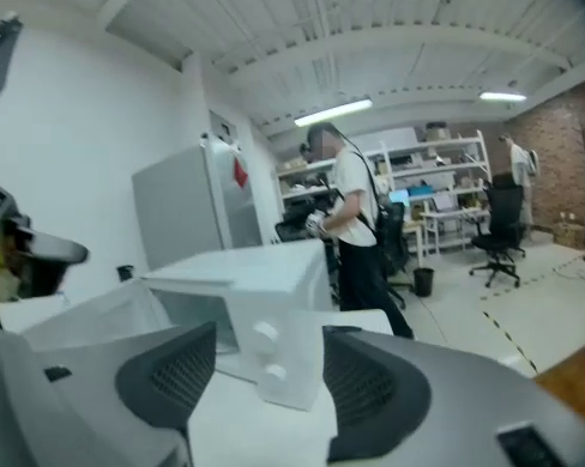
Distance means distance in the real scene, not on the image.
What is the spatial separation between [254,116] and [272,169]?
1.050 meters

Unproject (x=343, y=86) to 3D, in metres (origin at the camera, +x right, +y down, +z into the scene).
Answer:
(0.848, -2.269, 2.366)

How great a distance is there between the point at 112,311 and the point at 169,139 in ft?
4.514

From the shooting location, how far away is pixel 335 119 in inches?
125.00

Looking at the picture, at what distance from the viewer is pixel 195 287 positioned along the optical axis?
0.316 meters

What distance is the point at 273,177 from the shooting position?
335.5cm

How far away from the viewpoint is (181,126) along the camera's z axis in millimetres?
1262

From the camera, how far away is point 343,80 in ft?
7.271

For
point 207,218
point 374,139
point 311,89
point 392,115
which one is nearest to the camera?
point 207,218

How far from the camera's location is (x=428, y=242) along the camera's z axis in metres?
2.832

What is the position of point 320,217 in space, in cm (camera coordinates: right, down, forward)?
(18.8, -10.7, 119.9)

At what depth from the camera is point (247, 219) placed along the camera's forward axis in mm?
968

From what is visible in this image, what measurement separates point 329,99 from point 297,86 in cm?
72.2

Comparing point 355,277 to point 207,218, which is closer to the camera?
point 207,218

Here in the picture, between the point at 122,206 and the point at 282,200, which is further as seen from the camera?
the point at 282,200

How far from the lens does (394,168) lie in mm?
3702

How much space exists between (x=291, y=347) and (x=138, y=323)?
40.0 cm

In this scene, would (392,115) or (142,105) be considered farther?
(392,115)

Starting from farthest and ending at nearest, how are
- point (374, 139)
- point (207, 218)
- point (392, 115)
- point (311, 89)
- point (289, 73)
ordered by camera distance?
point (374, 139), point (392, 115), point (311, 89), point (289, 73), point (207, 218)

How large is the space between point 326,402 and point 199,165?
908 millimetres

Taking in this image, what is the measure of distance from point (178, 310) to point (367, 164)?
3.747ft

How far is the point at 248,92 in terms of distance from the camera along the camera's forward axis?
2.159m

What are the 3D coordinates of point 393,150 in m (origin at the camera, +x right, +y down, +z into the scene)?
(1.692, -1.363, 2.701)
